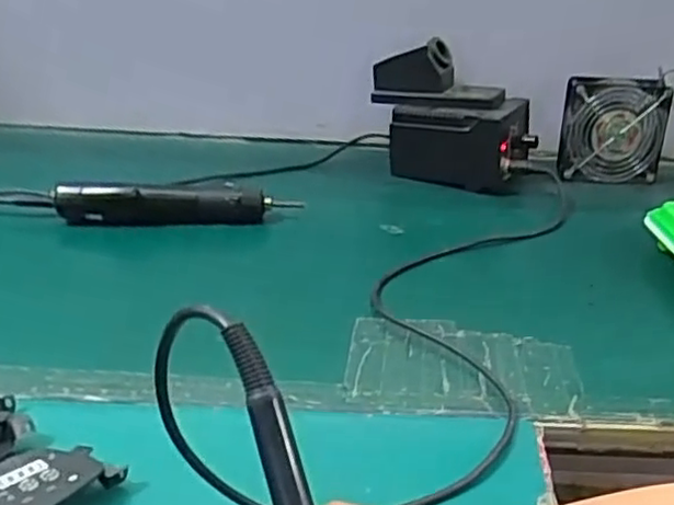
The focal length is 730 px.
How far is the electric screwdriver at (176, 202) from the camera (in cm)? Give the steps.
Edge pixels: (52, 203), (304, 205)
Actual size parallel to the image plane ≈ 25.4 cm
Apparent size = √((304 − 52)² + (205 − 203)²) = 252 px
Depth = focal length × actual size / apparent size = 730 × 25.4 / 252 = 73.6 cm
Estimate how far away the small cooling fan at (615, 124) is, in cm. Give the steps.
Edge pixels: (560, 129), (666, 129)
Actual size parallel to the image plane ≈ 12.9 cm
Apparent size = 666 − 560 = 106 px
Depth = focal length × actual size / apparent size = 730 × 12.9 / 106 = 88.8 cm
